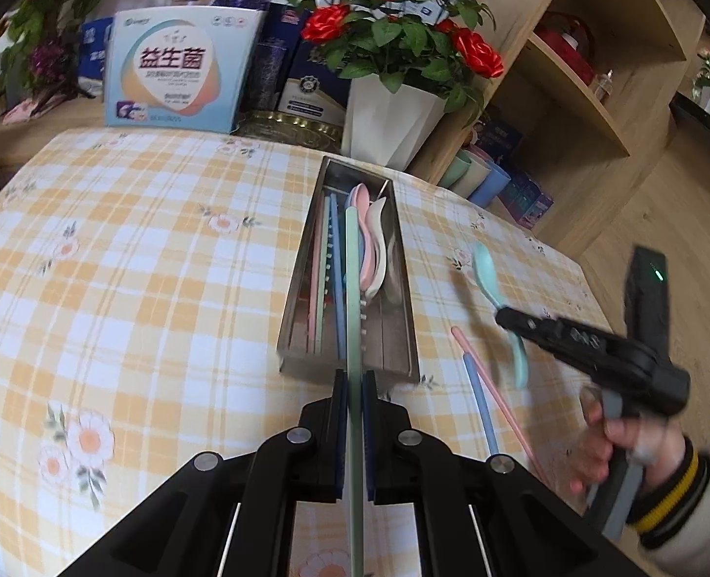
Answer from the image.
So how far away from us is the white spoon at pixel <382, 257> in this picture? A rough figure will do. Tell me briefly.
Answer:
The camera is 30 cm from the white spoon at pixel <382, 257>.
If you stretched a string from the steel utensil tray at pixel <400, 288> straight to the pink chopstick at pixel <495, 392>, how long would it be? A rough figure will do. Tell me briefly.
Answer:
I get 14 cm.
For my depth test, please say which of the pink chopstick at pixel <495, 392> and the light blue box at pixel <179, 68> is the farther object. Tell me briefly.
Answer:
The light blue box is deeper.
